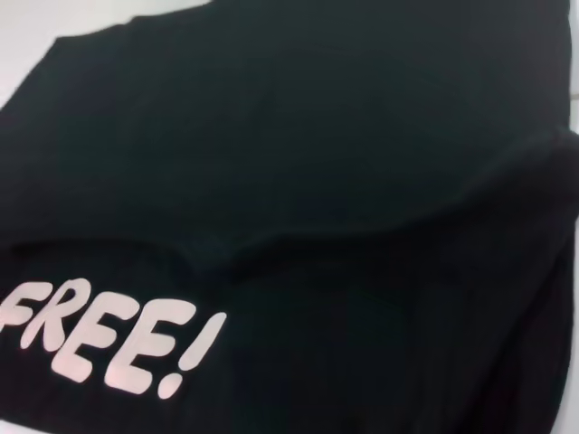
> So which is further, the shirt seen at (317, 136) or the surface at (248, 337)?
The shirt seen at (317, 136)
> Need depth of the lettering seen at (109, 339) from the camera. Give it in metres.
0.314 m
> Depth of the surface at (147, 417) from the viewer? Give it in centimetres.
27.3 cm
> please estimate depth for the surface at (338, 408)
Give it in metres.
0.240 m
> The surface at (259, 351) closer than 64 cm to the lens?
Yes
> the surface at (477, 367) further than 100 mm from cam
Yes
